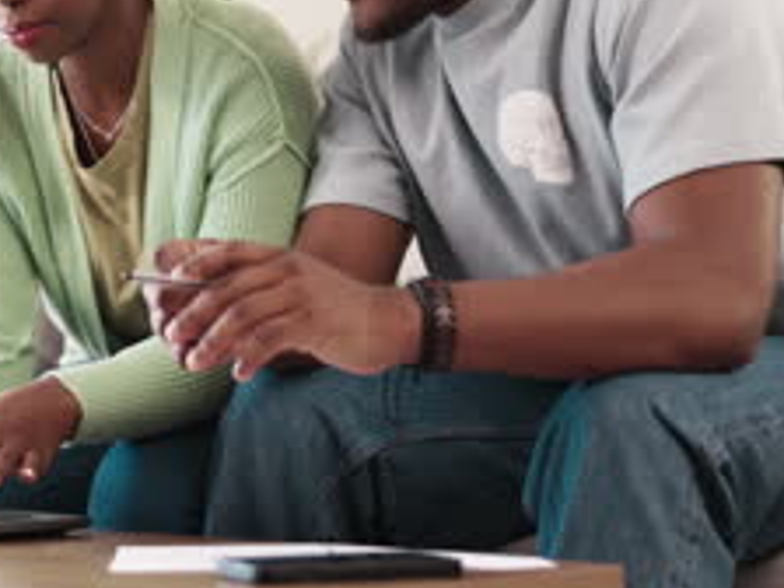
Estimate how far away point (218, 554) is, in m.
1.163
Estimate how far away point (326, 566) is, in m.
1.061
